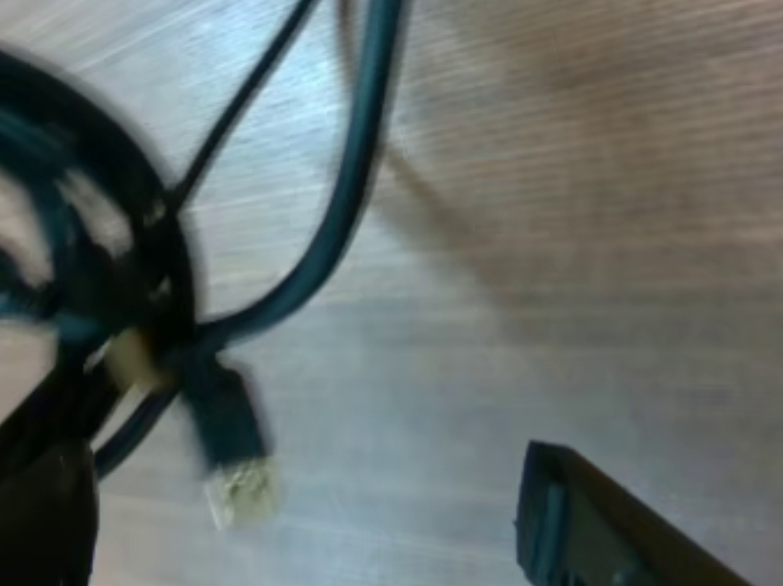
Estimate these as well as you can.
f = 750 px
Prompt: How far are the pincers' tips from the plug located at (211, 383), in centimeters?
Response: 5.9

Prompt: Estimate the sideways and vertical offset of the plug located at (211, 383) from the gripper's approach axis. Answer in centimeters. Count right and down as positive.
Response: (-2.1, 2.3)

